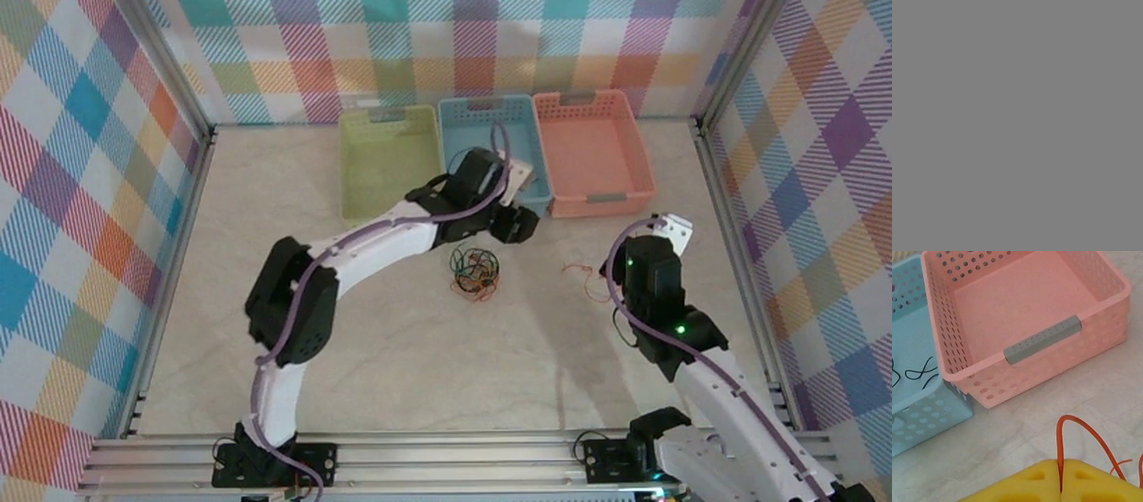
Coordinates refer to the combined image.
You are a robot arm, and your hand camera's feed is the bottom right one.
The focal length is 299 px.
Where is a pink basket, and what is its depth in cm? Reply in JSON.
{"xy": [1022, 295], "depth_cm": 46.2}
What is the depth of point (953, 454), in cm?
33.5
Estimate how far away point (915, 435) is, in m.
0.337
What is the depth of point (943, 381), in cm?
29.0
